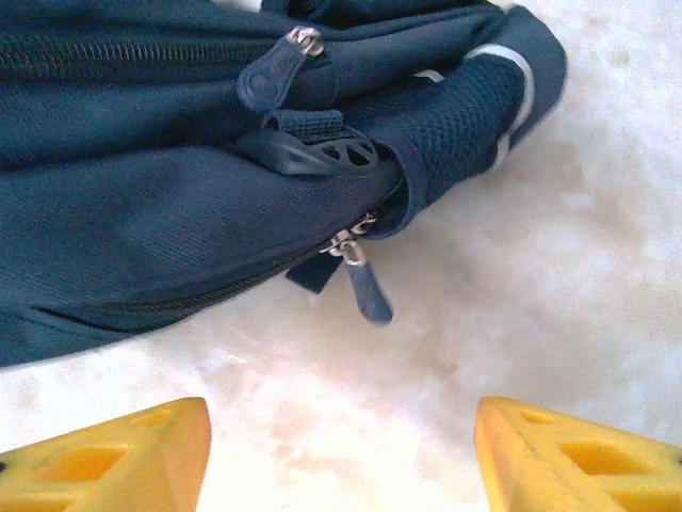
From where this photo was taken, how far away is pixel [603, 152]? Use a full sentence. The range from the camera to pixel [603, 152] is 10.3 in.
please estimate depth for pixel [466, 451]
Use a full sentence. The picture puts pixel [466, 451] at a depth of 7.6 in.
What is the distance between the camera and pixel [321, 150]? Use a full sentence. From where the picture was taken, pixel [321, 150] is about 5.2 in away.
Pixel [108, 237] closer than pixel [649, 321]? Yes
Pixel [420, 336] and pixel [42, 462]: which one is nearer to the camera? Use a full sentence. Between pixel [420, 336] and pixel [42, 462], the one more in the foreground is pixel [42, 462].
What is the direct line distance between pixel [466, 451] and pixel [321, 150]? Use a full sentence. The estimated distance from pixel [321, 150] to pixel [466, 451] is 6.0 in.
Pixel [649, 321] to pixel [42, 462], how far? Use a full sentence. A string stretched from pixel [649, 321] to pixel [42, 462] would measure 9.7 in.
